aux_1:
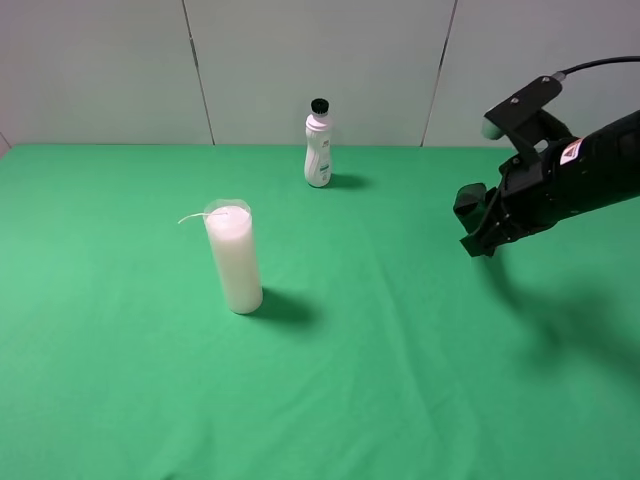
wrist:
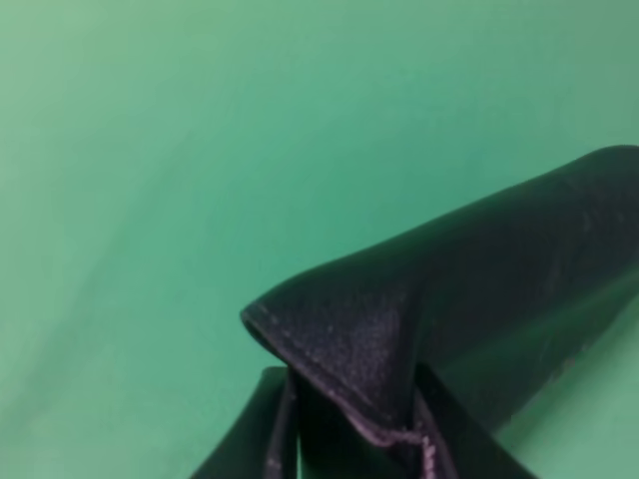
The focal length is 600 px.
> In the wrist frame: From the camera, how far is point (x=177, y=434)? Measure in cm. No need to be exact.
roughly 22 centimetres
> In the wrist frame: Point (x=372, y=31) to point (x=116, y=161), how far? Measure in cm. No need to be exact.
roughly 13 centimetres
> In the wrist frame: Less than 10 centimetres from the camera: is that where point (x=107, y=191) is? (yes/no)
no
